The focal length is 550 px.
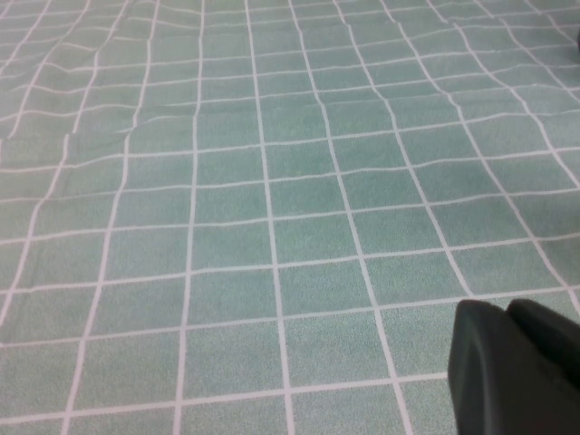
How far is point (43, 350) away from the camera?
0.878 feet

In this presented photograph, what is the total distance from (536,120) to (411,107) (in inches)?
3.40

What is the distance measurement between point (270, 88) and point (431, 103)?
131 mm

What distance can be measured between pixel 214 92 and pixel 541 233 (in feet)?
0.904

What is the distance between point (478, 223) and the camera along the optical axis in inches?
12.44

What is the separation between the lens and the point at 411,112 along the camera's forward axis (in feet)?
1.337

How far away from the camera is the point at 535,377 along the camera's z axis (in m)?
0.079

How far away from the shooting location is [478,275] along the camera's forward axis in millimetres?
286

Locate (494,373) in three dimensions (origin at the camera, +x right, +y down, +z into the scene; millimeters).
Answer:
(30, 22, 80)

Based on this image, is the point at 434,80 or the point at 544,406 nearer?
the point at 544,406

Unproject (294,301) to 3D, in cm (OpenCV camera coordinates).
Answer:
(0.4, 3.9, 28.0)

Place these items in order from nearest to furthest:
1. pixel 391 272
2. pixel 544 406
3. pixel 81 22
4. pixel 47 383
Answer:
pixel 544 406, pixel 47 383, pixel 391 272, pixel 81 22

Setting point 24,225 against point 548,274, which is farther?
point 24,225

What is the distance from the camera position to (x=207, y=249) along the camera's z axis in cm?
31.3

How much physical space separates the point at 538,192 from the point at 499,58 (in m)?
0.182

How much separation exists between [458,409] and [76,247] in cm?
26.6

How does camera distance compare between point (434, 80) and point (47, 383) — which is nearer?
point (47, 383)

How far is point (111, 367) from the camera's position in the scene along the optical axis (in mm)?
258

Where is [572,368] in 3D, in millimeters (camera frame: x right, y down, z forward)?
(43, 21, 82)

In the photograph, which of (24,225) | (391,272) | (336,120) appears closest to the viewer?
(391,272)

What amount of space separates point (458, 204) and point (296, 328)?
0.132 m

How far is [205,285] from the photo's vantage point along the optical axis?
29.3 centimetres

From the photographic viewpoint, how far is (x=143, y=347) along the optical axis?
26.5 cm
